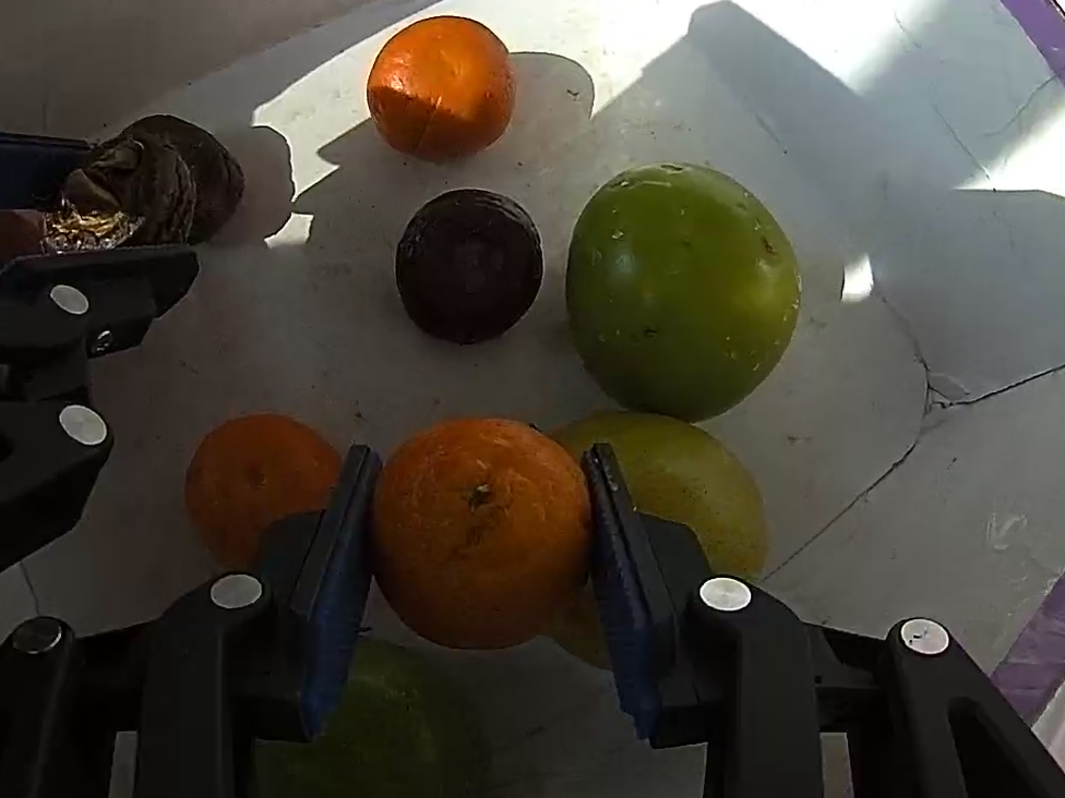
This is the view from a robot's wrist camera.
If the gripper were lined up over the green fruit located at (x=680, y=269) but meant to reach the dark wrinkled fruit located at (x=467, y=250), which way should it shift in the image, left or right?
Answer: left
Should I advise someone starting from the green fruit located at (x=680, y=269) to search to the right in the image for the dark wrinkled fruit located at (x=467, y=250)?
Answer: no
